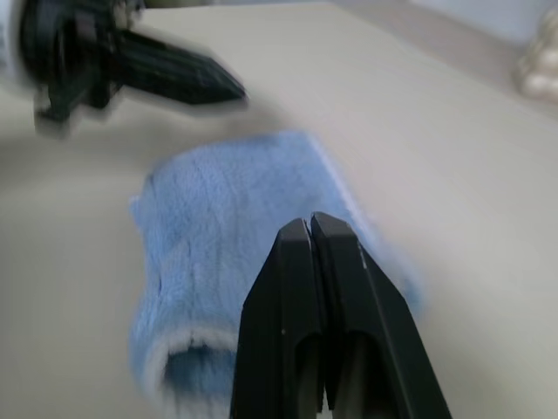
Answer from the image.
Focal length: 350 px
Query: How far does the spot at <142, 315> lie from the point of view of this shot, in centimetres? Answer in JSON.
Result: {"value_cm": 11.0}
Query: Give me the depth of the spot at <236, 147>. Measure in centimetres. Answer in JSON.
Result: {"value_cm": 21.3}
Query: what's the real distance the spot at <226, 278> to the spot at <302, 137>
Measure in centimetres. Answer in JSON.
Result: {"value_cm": 12.8}
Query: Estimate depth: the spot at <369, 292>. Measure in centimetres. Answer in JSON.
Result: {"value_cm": 6.3}
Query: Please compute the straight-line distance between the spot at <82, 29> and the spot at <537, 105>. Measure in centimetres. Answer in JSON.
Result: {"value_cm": 41.8}
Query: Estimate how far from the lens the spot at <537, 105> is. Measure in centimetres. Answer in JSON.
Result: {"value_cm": 35.8}
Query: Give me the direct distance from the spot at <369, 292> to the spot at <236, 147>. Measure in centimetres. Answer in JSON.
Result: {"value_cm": 16.4}
